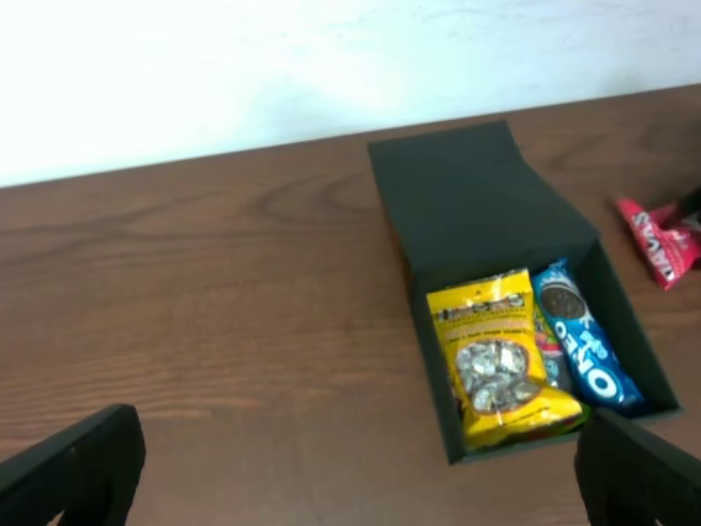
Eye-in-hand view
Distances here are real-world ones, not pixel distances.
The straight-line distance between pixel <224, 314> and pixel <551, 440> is 364 millimetres.
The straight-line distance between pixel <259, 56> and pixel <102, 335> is 378 millimetres.
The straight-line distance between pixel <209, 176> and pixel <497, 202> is 380 millimetres.
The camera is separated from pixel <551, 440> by 403 millimetres.
